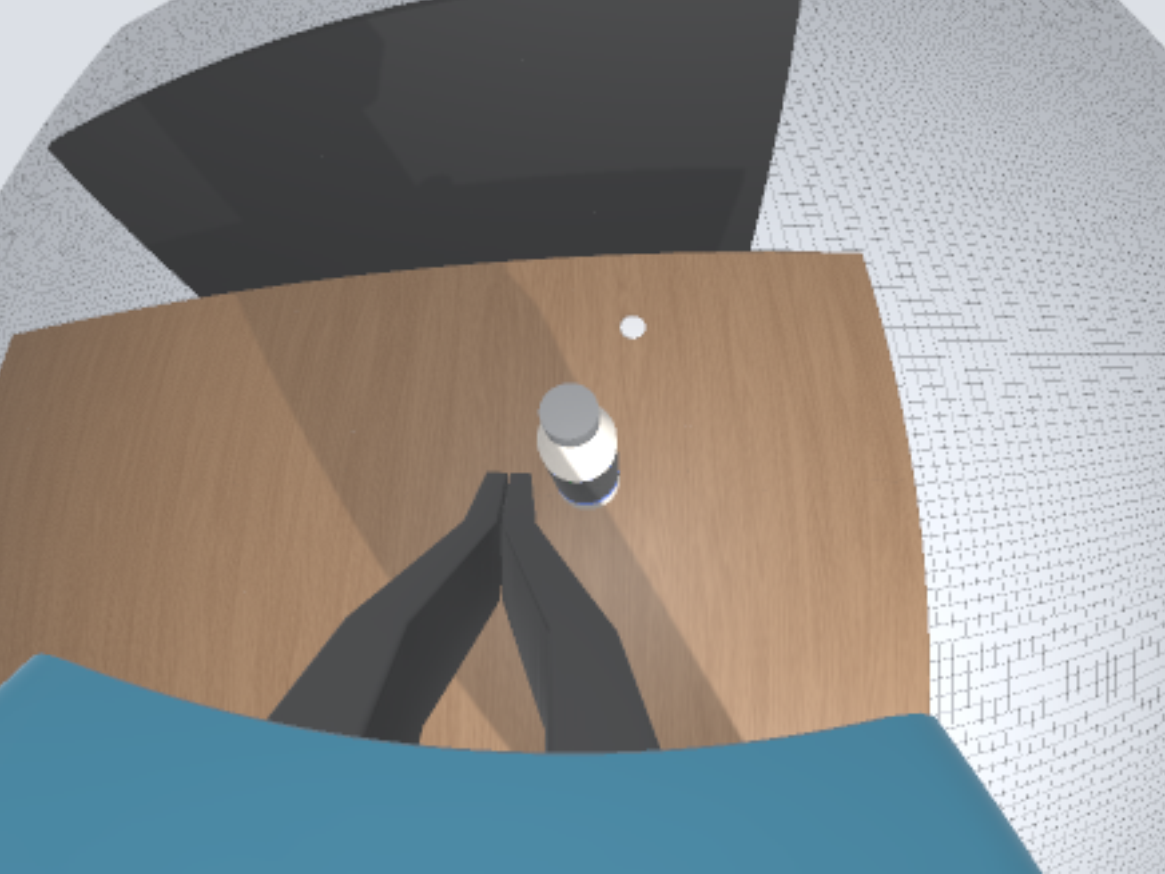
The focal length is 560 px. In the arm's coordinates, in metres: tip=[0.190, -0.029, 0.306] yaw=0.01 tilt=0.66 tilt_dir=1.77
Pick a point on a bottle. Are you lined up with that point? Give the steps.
Bottle: at (578, 453)
Spot straight below the gripper: (582, 581)
Gap right in the picture ~ 0.007 m
Gap up in the picture ~ 0.058 m
Picture right, in the arm's axes = (cos(yaw), sin(yaw)) = (cos(0.01), sin(0.01)) = (1.000, 0.010)
Picture up, in the arm's axes = (-sin(yaw), cos(yaw)) = (-0.010, 1.000)
Move = gap right * picture right + gap up * picture up = 0.007 * (1.000, 0.010) + 0.058 * (-0.010, 1.000) = (0.006, 0.058) m
Target = tip + move = (0.190, -0.029) + (0.006, 0.058) = (0.196, 0.029) m
Length of the move = sqrt(0.006**2 + 0.058**2) = 0.058 m
Lined up (within 0.02 m)? 0.058 >= 0.02, so no
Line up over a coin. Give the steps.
Coin: at (631, 327)
Spot straight below the gripper: (582, 581)
Gap right in the picture ~ 0.041 m
Gap up in the picture ~ 0.195 m
Picture right, in the arm's axes = (cos(yaw), sin(yaw)) = (cos(0.01), sin(0.01)) = (1.000, 0.010)
Picture up, in the arm's axes = (-sin(yaw), cos(yaw)) = (-0.010, 1.000)
Move = gap right * picture right + gap up * picture up = 0.041 * (1.000, 0.010) + 0.195 * (-0.010, 1.000) = (0.039, 0.195) m
Target = tip + move = (0.190, -0.029) + (0.039, 0.195) = (0.229, 0.166) m
Length of the move = sqrt(0.039**2 + 0.195**2) = 0.199 m
Lined up before the move (within 0.02 m)? 0.199 >= 0.02, so no
